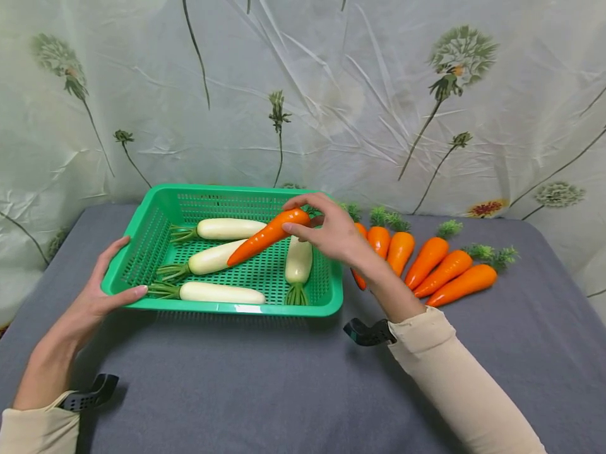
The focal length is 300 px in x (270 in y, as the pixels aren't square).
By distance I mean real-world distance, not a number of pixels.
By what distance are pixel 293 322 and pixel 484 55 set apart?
1.715 feet

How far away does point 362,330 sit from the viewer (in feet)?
1.295

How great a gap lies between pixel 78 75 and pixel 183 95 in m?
0.165

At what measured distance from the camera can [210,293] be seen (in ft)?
1.563

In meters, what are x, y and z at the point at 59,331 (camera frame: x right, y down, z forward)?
(-0.304, 0.146, 0.349)

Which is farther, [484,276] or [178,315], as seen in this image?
[484,276]

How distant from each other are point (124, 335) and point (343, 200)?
50.2 centimetres

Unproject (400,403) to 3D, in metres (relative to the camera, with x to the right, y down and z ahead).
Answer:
(0.139, 0.284, 0.438)

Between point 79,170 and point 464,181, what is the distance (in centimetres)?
78.5

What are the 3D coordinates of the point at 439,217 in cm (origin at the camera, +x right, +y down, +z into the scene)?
(31.3, -2.3, 70.7)

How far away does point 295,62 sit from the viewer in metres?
0.452

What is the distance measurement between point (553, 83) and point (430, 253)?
33.4 centimetres

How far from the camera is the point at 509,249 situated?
1.856 ft

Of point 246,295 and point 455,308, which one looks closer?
point 246,295

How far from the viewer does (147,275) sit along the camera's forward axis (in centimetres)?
49.0

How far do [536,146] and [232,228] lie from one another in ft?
1.848

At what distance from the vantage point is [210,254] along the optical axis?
1.686 ft

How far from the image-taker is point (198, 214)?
59.2 cm

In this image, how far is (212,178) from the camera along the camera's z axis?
0.653m

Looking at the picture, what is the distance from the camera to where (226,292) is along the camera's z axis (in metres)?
0.483

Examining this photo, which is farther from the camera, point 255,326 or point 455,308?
point 455,308
